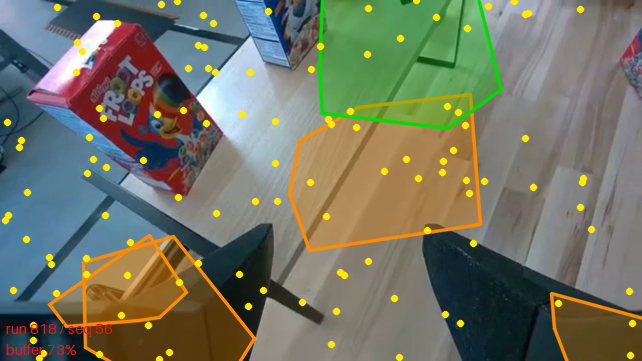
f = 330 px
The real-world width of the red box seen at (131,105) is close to 0.080 m.
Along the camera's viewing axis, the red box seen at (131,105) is 0.222 m out.
